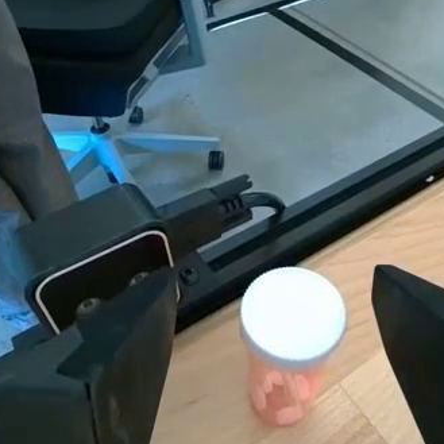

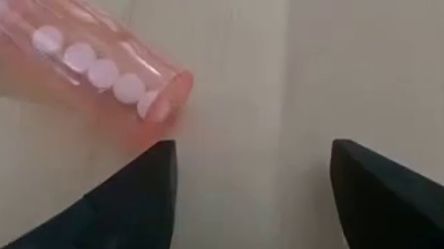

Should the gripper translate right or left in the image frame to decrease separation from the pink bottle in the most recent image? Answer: Left.
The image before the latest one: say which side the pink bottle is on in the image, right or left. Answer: Right.
